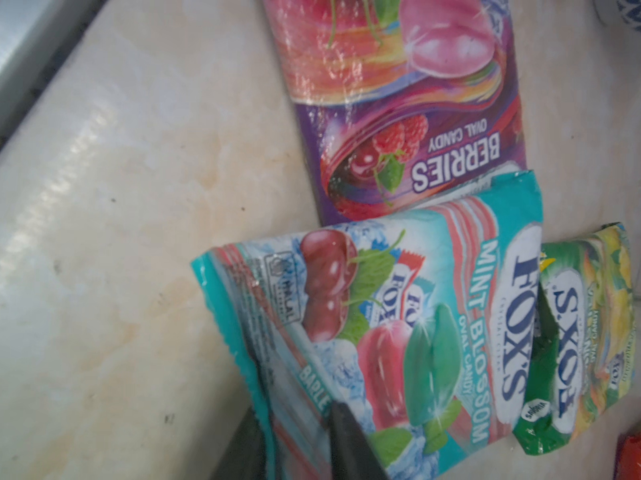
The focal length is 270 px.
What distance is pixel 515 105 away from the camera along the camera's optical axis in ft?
0.459

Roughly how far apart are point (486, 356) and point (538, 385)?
0.283 feet

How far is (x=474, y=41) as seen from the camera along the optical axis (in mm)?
121

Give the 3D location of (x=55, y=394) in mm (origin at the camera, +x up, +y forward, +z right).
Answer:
(-43, 72, -79)

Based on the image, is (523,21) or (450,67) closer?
(450,67)

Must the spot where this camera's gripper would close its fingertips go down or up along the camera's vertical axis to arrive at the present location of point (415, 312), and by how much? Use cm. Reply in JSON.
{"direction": "up", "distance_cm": 3.0}

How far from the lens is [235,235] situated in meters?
0.097

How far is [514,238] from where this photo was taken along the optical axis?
12.4cm

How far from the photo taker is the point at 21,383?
68 millimetres

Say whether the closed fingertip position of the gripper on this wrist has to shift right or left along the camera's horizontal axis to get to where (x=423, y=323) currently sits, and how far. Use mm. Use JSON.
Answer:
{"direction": "right", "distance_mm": 46}

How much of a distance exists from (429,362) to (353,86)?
0.102 meters

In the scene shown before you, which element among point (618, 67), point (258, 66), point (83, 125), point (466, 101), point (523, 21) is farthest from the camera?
point (618, 67)

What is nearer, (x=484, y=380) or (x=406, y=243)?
(x=406, y=243)

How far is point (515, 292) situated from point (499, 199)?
40mm

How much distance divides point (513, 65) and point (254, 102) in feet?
0.405

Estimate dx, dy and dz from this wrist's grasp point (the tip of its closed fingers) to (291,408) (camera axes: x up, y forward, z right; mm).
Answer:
(9, -15, -2)

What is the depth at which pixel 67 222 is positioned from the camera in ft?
0.243

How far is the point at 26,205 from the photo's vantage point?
0.230ft

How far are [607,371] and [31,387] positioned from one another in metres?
0.334

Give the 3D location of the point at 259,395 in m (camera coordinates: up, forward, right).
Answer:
(-0.042, 0.074, -0.018)

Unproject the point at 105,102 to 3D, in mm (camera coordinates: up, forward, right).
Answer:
(39, 79, -66)

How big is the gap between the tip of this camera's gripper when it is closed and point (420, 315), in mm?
54

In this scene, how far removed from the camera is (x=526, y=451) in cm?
17.8

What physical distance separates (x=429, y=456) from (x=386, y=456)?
27mm

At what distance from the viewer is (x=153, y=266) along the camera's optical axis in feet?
0.278

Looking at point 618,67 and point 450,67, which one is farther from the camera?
point 618,67

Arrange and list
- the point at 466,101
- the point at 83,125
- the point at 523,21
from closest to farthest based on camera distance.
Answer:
1. the point at 83,125
2. the point at 466,101
3. the point at 523,21
